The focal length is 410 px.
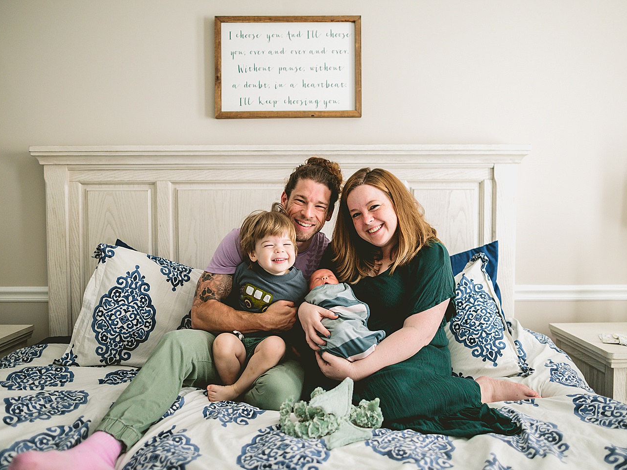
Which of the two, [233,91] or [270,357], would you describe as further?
[233,91]

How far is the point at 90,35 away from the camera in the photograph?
1.99m

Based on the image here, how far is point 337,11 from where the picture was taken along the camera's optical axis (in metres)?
1.96

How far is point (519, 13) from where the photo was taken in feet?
6.36

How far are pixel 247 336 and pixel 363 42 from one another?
1.47m

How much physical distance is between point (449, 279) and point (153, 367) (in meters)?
0.91

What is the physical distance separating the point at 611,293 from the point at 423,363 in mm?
1387

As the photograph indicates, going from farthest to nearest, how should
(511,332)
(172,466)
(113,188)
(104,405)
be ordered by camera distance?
1. (113,188)
2. (511,332)
3. (104,405)
4. (172,466)

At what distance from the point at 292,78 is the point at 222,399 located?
1.46 metres

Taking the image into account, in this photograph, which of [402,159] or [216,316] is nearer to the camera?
[216,316]

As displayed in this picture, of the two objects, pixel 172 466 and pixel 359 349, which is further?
pixel 359 349

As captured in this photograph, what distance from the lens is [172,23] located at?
1972 millimetres

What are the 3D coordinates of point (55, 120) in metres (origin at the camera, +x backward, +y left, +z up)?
(-2.01, 1.24, 0.55)

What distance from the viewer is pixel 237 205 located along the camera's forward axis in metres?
1.90

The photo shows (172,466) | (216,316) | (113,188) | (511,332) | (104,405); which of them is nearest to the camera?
(172,466)

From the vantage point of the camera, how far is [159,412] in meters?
1.05

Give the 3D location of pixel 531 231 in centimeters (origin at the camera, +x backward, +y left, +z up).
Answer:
(-199, -108, 2)

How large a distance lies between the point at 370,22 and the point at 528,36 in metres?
0.77

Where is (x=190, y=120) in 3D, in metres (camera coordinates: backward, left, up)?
(-1.99, 0.59, 0.55)

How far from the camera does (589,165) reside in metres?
1.96

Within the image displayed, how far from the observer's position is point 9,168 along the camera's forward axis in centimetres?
202

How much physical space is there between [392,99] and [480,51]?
1.57 feet

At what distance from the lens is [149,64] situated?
1.98m
